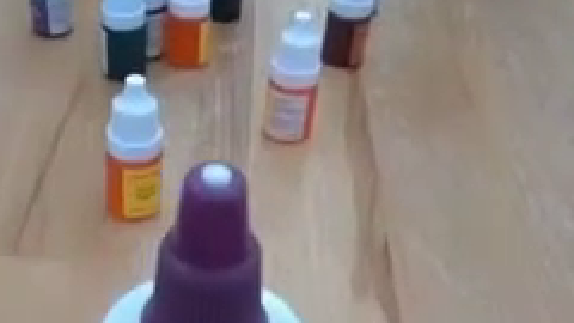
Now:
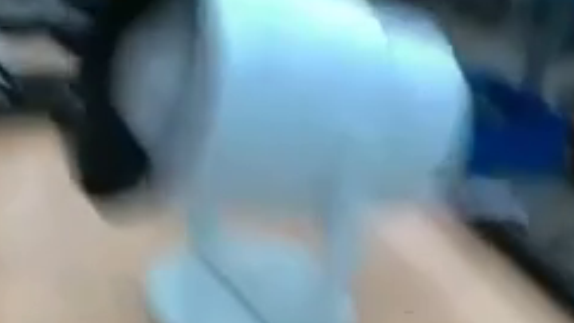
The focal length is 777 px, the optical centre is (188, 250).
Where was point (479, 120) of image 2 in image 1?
out of view
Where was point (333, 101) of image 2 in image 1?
out of view
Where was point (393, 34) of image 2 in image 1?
out of view
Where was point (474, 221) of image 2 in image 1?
out of view
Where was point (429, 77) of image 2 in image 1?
out of view
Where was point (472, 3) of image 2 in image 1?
out of view
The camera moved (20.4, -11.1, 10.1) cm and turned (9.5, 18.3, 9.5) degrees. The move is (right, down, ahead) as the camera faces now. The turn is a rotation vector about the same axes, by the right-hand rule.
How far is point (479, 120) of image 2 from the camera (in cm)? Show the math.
Match in image 1: out of view, so can't triangulate
Depth ≈ 256.4 cm
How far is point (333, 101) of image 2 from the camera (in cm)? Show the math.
Match in image 1: out of view, so can't triangulate
Depth ≈ 28.6 cm
